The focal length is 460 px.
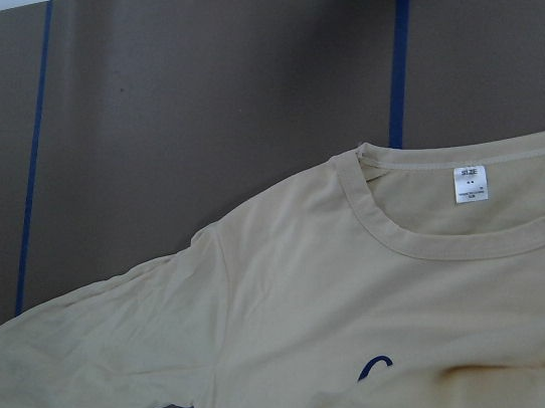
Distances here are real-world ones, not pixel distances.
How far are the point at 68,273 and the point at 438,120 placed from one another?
387 millimetres

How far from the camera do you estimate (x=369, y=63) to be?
375mm

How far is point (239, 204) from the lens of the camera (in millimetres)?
409

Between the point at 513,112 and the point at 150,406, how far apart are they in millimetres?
387

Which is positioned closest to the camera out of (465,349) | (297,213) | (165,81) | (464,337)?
(465,349)

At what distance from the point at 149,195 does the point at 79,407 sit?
221mm

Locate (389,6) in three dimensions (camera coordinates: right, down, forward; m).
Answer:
(0.093, -0.158, 0.372)

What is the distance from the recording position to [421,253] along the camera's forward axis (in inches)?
13.49

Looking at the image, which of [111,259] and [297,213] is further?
[111,259]

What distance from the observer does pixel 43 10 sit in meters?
0.536

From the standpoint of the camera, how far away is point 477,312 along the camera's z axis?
32.5cm

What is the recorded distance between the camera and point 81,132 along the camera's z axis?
493 mm

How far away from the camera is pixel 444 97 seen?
34.9cm

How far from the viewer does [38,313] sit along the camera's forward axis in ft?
1.605

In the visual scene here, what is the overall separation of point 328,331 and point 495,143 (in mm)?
184

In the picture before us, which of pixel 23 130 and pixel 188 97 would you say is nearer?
pixel 188 97

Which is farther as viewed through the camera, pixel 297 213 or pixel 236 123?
pixel 236 123

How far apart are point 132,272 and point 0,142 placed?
254mm

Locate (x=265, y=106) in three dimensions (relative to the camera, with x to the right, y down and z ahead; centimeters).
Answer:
(-0.6, -8.6, 40.8)

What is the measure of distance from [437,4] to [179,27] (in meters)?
0.239

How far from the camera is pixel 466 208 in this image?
336 millimetres

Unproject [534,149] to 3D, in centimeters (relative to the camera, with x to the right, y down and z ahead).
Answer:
(18.0, -3.8, 32.4)

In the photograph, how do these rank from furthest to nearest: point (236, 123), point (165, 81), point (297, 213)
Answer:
point (165, 81) > point (236, 123) > point (297, 213)
